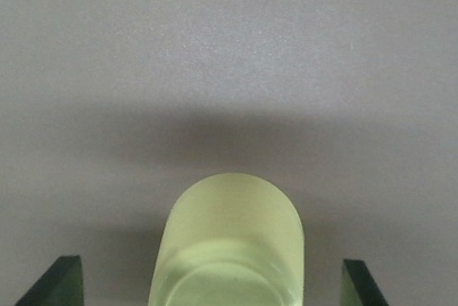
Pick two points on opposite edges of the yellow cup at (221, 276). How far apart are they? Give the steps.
Physical size ≈ 5.6 cm
Edges: (153, 276), (302, 276)
Size in pixels = 302 − 153 = 149 px
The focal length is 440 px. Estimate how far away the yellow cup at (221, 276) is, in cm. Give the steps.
Depth = focal length × physical size ÷ size in pixels = 440 × 5.6 ÷ 149 = 16.5 cm
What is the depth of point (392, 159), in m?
0.236
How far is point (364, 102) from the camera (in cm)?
23.5
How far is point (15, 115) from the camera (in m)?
0.238
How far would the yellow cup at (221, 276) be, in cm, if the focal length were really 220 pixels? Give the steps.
Depth = focal length × physical size ÷ size in pixels = 220 × 5.6 ÷ 149 = 8.3 cm
